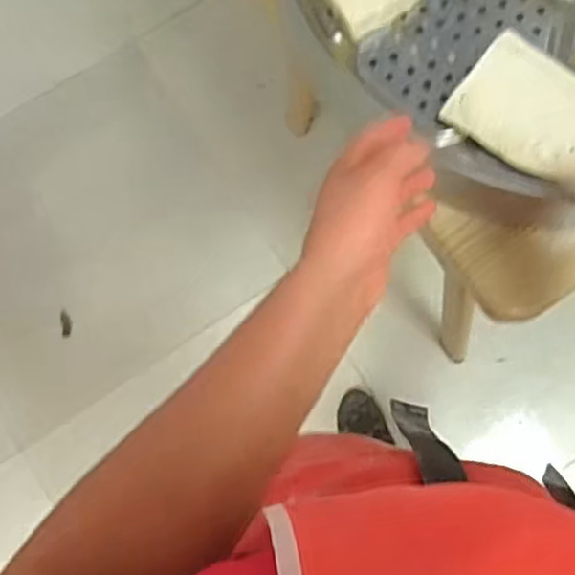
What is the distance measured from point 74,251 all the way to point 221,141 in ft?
1.225

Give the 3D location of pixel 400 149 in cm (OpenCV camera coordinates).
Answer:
(6.7, -8.2, 41.6)

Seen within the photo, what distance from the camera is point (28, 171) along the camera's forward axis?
1477 millimetres

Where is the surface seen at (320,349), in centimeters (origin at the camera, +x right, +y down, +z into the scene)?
(1.8, 3.3, 38.3)

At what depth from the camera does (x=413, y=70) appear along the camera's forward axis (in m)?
0.593

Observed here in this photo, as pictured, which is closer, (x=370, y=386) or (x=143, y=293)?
(x=370, y=386)

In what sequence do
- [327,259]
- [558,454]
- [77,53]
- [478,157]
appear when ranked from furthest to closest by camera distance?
[77,53]
[558,454]
[478,157]
[327,259]

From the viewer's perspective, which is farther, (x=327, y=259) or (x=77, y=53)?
(x=77, y=53)

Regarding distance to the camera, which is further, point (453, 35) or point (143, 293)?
point (143, 293)

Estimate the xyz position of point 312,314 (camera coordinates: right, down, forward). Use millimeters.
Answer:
(14, 14, 376)

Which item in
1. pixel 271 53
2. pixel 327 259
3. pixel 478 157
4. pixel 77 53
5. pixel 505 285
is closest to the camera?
pixel 327 259

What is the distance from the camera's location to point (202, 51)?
4.734ft

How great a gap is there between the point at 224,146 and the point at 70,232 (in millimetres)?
357

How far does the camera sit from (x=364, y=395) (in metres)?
1.282

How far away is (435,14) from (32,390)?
1137mm

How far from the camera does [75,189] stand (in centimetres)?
149.2

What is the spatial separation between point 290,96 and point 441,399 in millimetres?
671

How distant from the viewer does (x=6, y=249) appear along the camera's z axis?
146.9 cm

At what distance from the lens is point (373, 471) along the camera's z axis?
0.453 meters

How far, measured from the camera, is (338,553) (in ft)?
0.787

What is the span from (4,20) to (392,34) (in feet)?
4.199

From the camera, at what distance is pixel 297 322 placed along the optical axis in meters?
0.371

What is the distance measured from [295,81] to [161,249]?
1.442 feet
